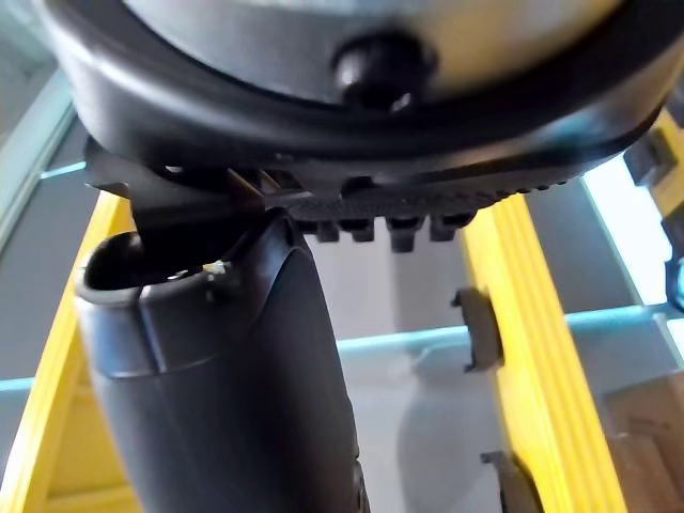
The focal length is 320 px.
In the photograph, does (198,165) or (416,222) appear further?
(416,222)

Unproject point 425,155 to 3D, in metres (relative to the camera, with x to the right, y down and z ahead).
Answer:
(0.015, -0.020, 0.061)

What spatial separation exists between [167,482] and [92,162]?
0.214 ft

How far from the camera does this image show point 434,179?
0.224ft

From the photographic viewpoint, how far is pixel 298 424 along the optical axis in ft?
0.223

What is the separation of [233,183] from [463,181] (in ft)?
0.159

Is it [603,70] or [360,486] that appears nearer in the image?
[603,70]

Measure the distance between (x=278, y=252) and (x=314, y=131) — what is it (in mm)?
24

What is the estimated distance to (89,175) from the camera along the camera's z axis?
0.067m

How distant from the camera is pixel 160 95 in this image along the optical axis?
2.12 inches

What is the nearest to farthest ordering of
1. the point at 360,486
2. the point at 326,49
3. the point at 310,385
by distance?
1. the point at 326,49
2. the point at 310,385
3. the point at 360,486

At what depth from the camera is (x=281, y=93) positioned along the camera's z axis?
0.057 metres

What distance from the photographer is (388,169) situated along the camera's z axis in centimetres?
6.3

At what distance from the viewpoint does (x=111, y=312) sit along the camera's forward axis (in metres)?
0.050

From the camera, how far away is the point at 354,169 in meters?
0.063

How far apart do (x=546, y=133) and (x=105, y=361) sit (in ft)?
0.283

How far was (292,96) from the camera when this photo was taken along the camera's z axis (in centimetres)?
5.7

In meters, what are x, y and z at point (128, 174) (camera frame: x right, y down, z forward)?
(-0.046, -0.018, 0.067)

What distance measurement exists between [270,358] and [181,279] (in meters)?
0.022

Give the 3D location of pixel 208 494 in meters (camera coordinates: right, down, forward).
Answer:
(-0.027, 0.045, 0.063)

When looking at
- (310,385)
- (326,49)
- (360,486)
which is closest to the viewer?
(326,49)

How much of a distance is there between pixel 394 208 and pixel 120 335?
6.1 cm
